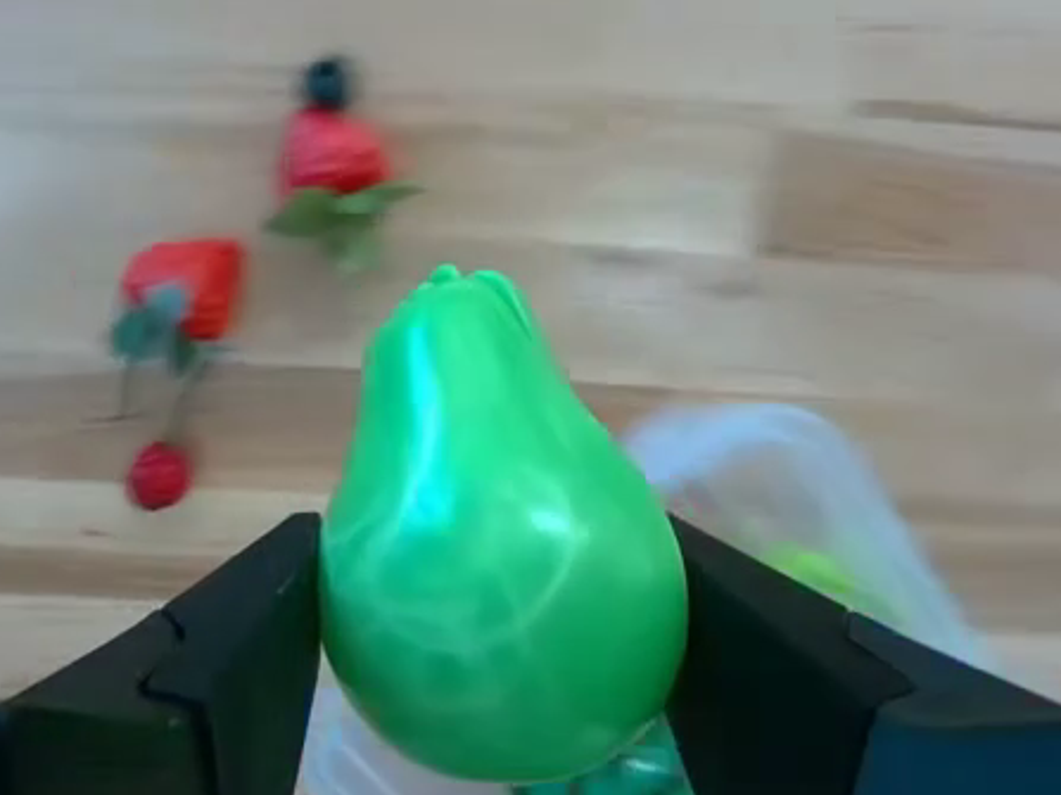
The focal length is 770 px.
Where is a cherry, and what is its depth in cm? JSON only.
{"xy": [157, 473], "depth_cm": 24.2}
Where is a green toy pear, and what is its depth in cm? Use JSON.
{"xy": [502, 556], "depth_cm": 8.2}
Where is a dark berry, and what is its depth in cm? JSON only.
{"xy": [328, 81], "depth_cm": 21.7}
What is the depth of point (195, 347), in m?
0.22
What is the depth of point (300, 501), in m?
0.26
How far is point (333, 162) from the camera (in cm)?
20.8
